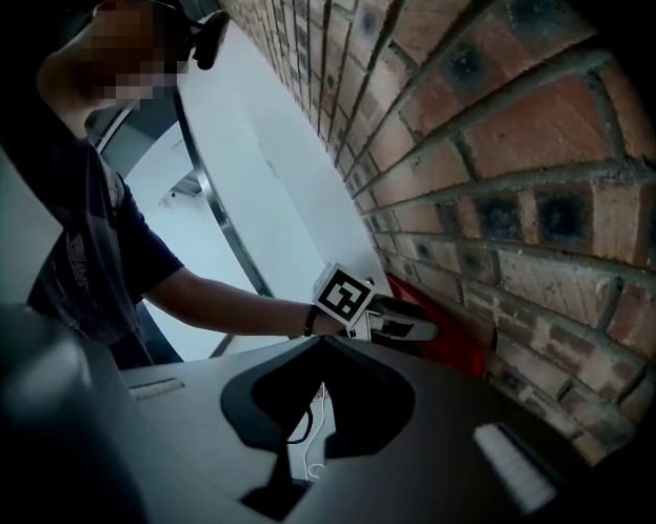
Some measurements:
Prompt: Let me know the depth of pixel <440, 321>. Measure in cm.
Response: 26.5 cm from the camera.

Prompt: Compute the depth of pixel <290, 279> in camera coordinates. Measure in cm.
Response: Maybe 74.1 cm.

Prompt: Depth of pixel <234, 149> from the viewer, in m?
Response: It's roughly 0.592 m from the lens.

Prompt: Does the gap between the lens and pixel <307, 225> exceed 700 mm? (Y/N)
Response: N

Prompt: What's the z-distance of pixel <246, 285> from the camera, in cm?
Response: It's 380.7 cm away.

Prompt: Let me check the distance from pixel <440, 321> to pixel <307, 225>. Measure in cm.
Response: Best guess: 45.3 cm.

